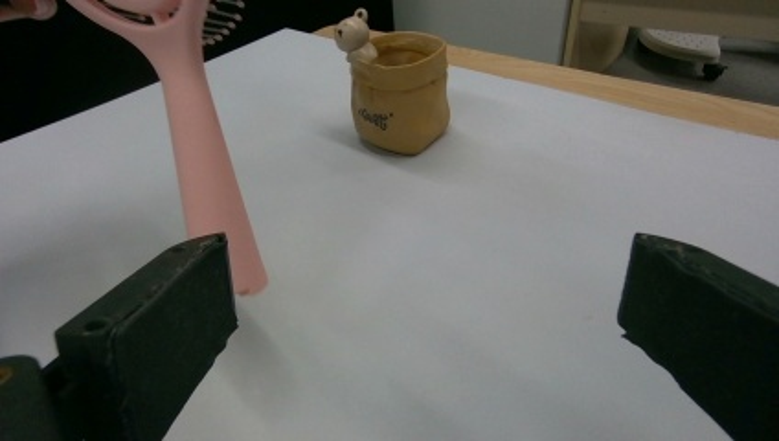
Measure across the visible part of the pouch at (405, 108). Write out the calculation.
Physical size ≈ 10.4 cm
Edges: (387, 33), (416, 153)
Size in pixels = √((416 − 387)² + (153 − 33)²) = 123 px
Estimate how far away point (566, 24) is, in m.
1.295
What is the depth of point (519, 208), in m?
0.270
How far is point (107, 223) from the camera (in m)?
0.320
